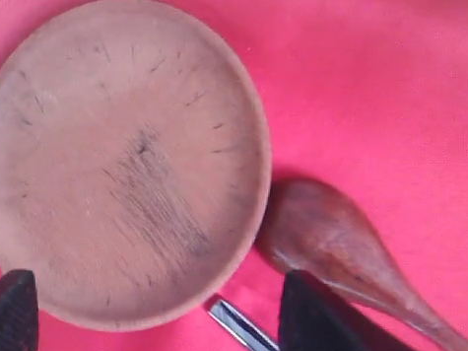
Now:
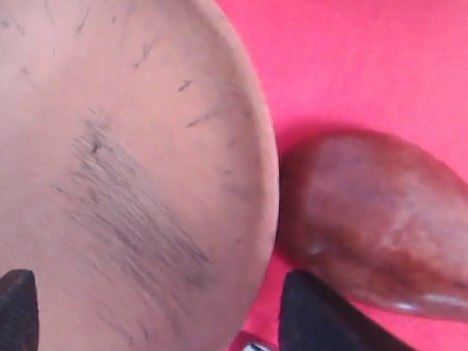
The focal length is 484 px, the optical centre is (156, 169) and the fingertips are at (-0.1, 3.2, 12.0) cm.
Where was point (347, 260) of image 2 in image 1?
[297, 253]
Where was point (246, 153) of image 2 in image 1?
[250, 177]
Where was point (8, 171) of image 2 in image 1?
[68, 150]
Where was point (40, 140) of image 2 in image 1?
[101, 135]
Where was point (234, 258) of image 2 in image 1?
[226, 241]
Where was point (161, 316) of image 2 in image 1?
[164, 272]
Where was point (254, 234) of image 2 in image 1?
[244, 227]
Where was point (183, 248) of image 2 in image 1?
[190, 230]
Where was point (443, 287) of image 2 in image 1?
[349, 278]
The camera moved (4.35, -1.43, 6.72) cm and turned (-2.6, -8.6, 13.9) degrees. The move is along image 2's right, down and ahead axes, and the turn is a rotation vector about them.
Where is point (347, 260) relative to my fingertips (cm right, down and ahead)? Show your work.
Match in image 1: (297, 253)
Lens distortion: small
With the camera's turn undone = (297, 253) rotated by (2.6, 8.6, -13.9) degrees = (393, 188)
Shift in y = 188 − 260 = -72 px
Pixels from centre = 188 − 169 = 19 px
Depth = (focal length × move down − pixels from centre × move ahead) / shift = (484 × (-1.43) − 19 × 6.72) / (-72) = (-692.12 − 127.68) / (-72) = -819.8 / (-72) = 11.4 cm
Right of the camera = (x − centre x) × depth / focal length = (347 − 156) × 11.4 / 484 = 4.5 cm
Down from the camera = (y − centre y) × depth / focal length = (260 − 169) × 11.4 / 484 = 2.1 cm
Offset = (right, down, depth) − fingertips = (4.5, 2.1, 11.4) − (-0.1, 3.2, 12.0) = (4.6, -1.1, -0.6) cm
Between the fingers? maybe
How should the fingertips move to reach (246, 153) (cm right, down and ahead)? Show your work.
Match in image 1: (250, 177)
Lens distortion: small
With the camera's turn undone = (250, 177) rotated by (2.6, 8.6, -13.9) degrees = (324, 122)
Shift in x = 324 − 246 = 78 px
Pixels from centre = 324 − 156 = 168 px
Depth = (focal length × move right − pixels from centre × move ahead) / shift = (484 × 4.35 − 168 × 6.72) / 78 = (2105.4 − 1128.96) / 78 = 976.44 / 78 = 12.5 cm
Right of the camera = (x − centre x) × depth / focal length = (246 − 156) × 12.5 / 484 = 2.3 cm
Down from the camera = (y − centre y) × depth / focal length = (153 − 169) × 12.5 / 484 = -0.4 cm
Offset = (right, down, depth) − fingertips = (2.3, -0.4, 12.5) − (-0.1, 3.2, 12.0) = (2.4, -3.6, 0.5) cm
Between the fingers? no
